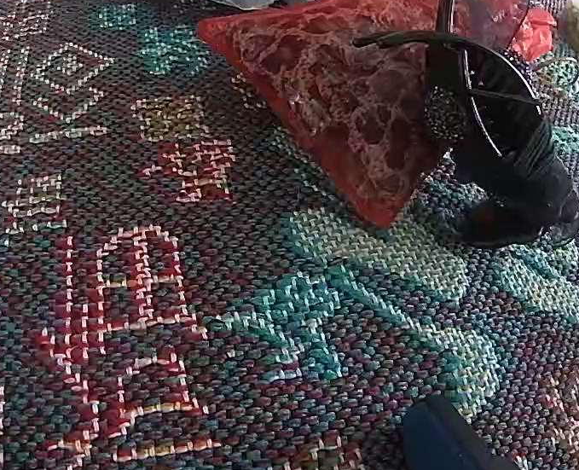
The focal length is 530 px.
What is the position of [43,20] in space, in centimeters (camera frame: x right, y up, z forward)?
(-10.1, 9.4, 19.3)

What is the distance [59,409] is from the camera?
0.102 metres

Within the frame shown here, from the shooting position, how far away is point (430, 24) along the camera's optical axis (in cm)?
14.7

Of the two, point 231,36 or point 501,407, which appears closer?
point 501,407

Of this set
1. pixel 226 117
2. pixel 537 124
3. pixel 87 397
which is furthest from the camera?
pixel 226 117

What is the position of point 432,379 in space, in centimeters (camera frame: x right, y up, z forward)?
(3.7, -3.5, 12.4)

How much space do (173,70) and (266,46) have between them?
0.157 ft

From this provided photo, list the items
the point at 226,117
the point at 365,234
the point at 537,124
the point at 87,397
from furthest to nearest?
the point at 226,117 > the point at 365,234 > the point at 537,124 > the point at 87,397

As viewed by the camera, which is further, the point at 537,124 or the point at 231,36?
the point at 231,36

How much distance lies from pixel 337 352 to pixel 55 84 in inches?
5.20

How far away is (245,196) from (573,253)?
0.371ft

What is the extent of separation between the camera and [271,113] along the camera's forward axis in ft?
0.573

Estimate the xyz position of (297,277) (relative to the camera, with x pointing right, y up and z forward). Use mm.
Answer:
(2, -11, 135)

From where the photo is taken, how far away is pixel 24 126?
0.152 m

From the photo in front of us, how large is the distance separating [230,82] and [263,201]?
0.057 metres

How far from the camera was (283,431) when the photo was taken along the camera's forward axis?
0.110m

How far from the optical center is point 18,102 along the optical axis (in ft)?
0.522

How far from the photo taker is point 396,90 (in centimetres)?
13.5

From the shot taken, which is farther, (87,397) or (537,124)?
(537,124)

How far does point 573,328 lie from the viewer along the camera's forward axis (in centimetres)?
14.2

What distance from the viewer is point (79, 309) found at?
11.8 cm
